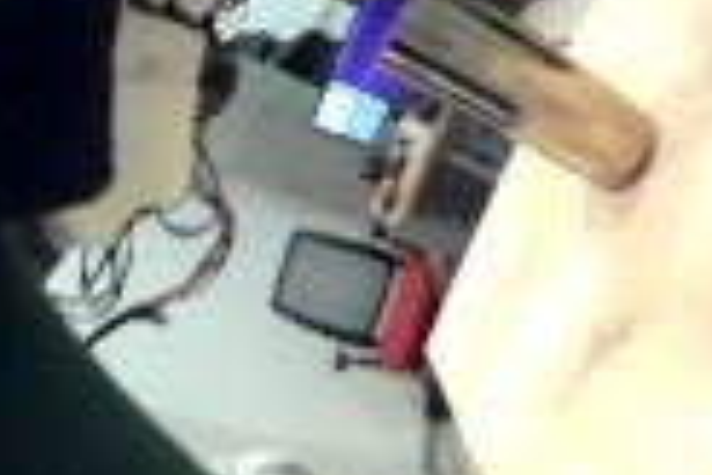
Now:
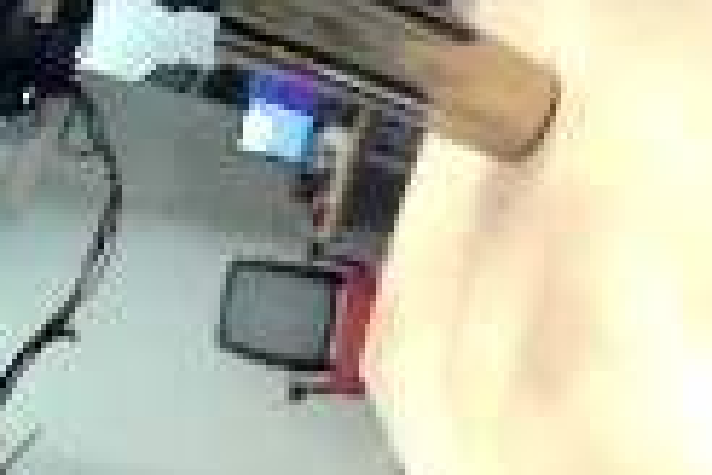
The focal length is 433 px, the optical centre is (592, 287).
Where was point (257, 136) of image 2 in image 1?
[334, 115]
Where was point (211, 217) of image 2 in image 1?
[280, 188]
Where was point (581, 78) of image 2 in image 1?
[677, 128]
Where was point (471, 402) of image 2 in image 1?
[547, 394]
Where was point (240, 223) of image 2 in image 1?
[307, 196]
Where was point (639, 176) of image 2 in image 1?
out of view
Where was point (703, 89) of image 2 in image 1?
out of view
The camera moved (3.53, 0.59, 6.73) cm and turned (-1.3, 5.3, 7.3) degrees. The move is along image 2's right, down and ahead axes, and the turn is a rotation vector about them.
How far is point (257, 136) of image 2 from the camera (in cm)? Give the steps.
Same point in image 1: (334, 115)
Lens distortion: too large to triangulate
Estimated depth ≈ 157.7 cm
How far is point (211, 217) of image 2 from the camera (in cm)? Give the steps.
Same point in image 1: (280, 188)
Lens distortion: too large to triangulate
Estimated depth ≈ 172.9 cm
